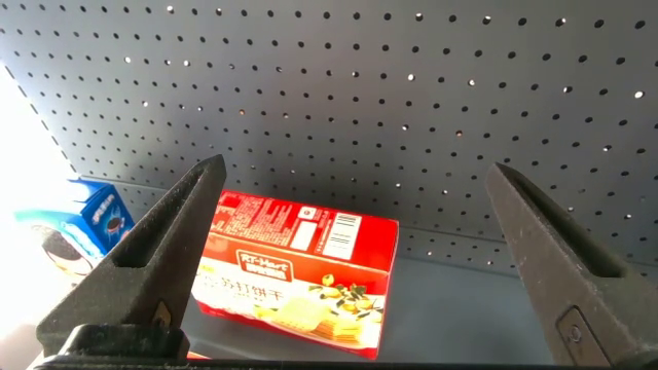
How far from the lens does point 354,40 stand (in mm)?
289

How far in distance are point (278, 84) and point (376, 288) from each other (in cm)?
21.5

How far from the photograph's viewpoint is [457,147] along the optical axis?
32.8 cm

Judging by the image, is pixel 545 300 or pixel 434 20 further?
pixel 434 20

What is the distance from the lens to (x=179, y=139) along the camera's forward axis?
1.379ft

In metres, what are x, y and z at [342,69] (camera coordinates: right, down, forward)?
(0.013, -0.111, 0.307)

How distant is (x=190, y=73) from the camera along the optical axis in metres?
0.353

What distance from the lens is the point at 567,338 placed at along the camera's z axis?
8.5 cm

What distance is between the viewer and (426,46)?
0.277 m

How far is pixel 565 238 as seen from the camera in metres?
0.090

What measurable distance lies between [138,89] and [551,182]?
0.456 metres

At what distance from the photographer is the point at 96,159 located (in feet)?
1.618

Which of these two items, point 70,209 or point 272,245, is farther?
point 70,209

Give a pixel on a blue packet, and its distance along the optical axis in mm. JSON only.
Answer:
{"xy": [87, 221], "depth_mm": 329}

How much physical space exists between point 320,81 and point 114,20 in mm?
220

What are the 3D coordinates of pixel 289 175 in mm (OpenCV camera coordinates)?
(-48, -19, 412)

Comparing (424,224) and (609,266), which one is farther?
(424,224)

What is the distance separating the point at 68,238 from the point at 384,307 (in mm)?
321
